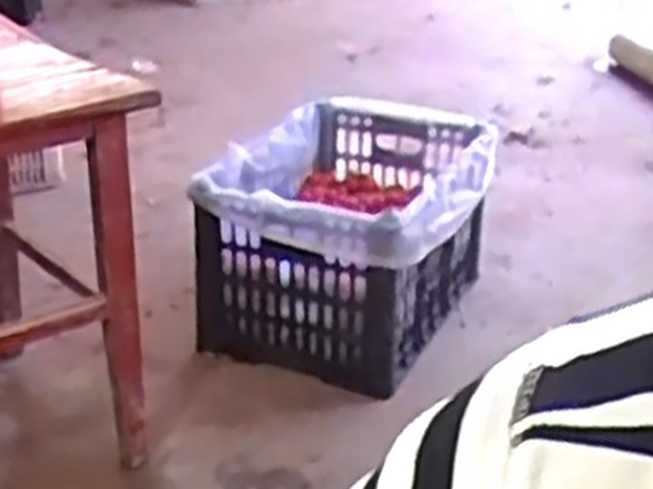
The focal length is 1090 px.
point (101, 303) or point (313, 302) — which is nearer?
point (101, 303)

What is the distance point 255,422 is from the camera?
5.053 ft

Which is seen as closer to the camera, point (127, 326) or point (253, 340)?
point (127, 326)

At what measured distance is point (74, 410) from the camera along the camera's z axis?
1.594 m

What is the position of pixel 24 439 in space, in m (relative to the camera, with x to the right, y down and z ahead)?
(-0.420, 0.272, 1.485)

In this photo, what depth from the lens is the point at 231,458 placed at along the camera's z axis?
1463 millimetres

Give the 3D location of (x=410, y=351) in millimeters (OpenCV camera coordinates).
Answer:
(133, 170, 1727)

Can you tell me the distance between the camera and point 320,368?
5.416ft

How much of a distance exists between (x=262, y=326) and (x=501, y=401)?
1418 mm

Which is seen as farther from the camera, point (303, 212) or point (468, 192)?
point (468, 192)

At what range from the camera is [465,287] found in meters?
1.912

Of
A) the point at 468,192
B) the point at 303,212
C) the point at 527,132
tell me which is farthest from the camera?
the point at 527,132

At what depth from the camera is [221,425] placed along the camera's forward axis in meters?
1.535

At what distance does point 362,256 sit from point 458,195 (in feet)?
0.846

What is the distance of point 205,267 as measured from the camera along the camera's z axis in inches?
66.57

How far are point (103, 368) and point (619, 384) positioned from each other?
155.6 cm

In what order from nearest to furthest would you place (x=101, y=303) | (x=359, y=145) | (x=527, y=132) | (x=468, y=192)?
(x=101, y=303) → (x=468, y=192) → (x=359, y=145) → (x=527, y=132)

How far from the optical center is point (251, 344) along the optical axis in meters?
1.693

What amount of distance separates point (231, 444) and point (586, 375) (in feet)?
4.184

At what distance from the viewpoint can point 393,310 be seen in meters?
1.629

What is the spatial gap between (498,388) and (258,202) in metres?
1.316

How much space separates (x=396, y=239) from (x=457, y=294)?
0.393 m

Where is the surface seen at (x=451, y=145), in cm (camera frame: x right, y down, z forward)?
(21.3, -16.8, 188.3)
